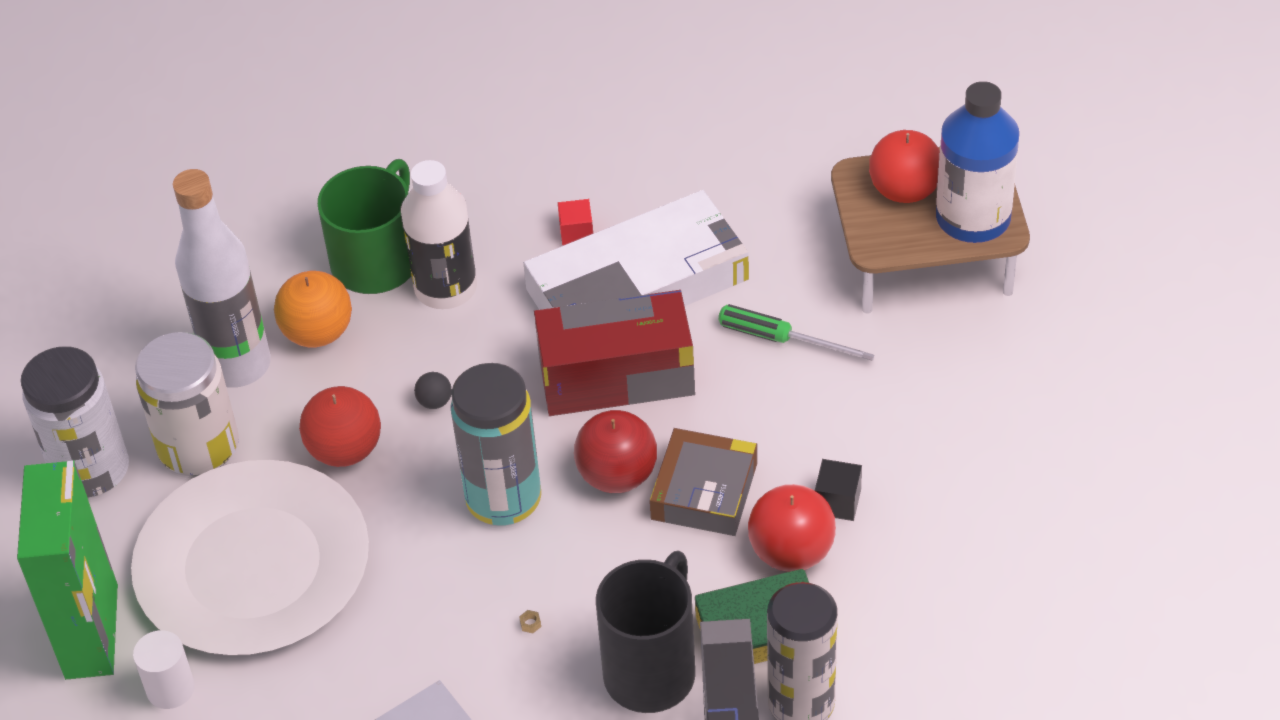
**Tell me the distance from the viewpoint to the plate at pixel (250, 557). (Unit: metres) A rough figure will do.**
approx. 2.1 m

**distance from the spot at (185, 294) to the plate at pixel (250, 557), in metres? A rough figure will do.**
approx. 0.2 m

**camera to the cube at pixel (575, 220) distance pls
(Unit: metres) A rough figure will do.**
approx. 2.3 m

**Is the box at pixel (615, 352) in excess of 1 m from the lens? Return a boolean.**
true

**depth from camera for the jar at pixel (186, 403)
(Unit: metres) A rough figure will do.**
approx. 2.1 m

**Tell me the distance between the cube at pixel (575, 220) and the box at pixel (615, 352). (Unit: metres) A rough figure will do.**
approx. 0.2 m

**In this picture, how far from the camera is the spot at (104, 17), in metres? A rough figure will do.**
approx. 2.6 m

